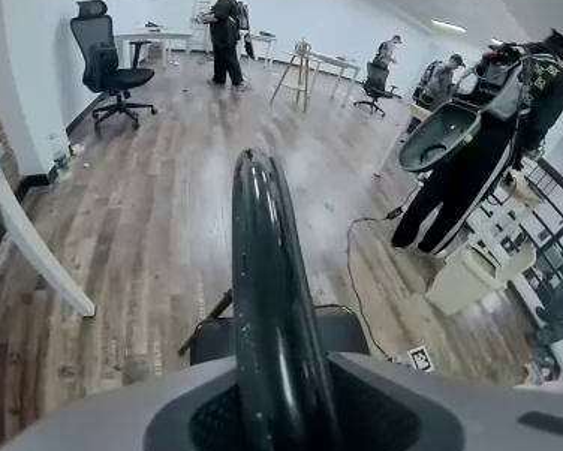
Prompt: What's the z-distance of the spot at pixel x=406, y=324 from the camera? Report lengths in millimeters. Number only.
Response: 1071

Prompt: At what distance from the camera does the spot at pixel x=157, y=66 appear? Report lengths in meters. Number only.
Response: 3.675

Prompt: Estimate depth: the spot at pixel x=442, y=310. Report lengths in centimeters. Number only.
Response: 117.3

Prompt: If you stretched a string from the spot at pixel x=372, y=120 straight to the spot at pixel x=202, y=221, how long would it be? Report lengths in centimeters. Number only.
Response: 379.4

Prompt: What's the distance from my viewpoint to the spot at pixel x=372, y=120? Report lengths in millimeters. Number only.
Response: 3798

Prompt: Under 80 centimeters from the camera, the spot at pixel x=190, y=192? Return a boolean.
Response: false

